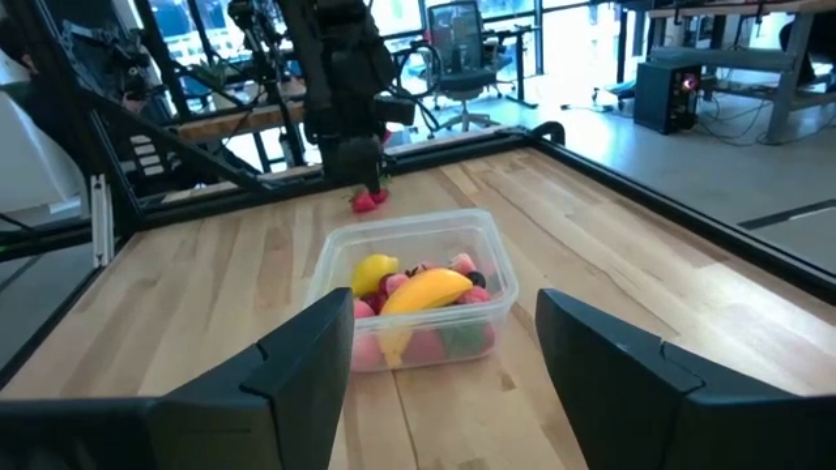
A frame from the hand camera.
How far must the fingertips go to be at the lemon at (374, 273)? Roughly 0.313 m.
